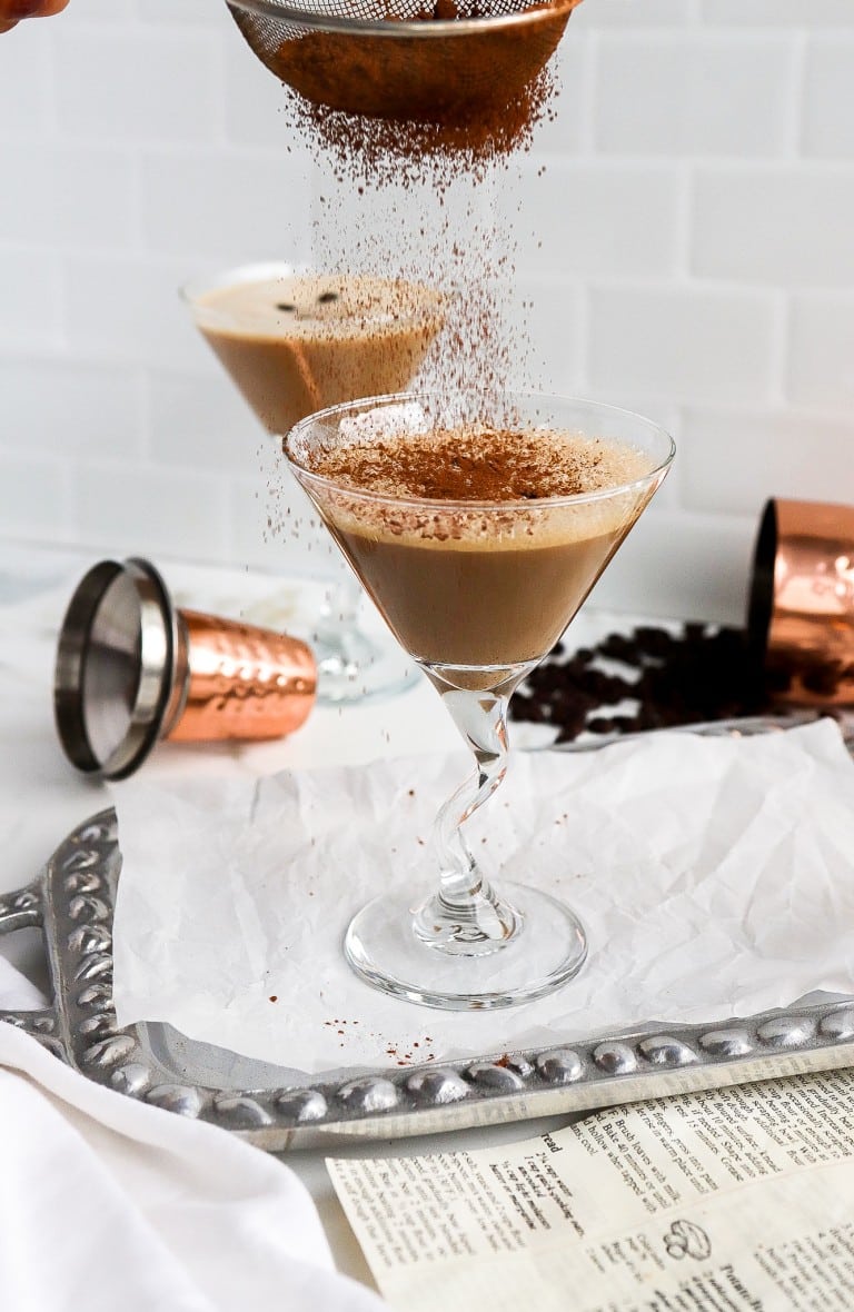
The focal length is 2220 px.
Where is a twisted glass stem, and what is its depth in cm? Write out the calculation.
Pixel: (457, 865)
Endpoints: (459, 954), (480, 692)
Span in the image = √((480 − 459)² + (954 − 692)²) = 263 px
Actual span ≈ 8.1 cm
Distance from the camera = focal length × actual span / span in the image = 2220 × 8.1 / 263 = 68.4 cm
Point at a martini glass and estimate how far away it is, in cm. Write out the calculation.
Pixel: (474, 629)
Endpoints: (464, 1007), (479, 399)
Span in the image = √((479 − 464)² + (1007 − 399)²) = 608 px
Actual span ≈ 17.8 cm
Distance from the camera = focal length × actual span / span in the image = 2220 × 17.8 / 608 = 65.0 cm
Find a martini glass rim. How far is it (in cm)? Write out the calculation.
Pixel: (475, 504)
Endpoints: (286, 457), (672, 460)
Span in the image = √((672 − 286)² + (460 − 457)²) = 386 px
Actual span ≈ 10.7 cm
Distance from the camera = focal length × actual span / span in the image = 2220 × 10.7 / 386 = 61.5 cm
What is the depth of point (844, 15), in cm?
82.2
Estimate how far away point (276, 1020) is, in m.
0.625
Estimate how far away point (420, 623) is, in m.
0.647
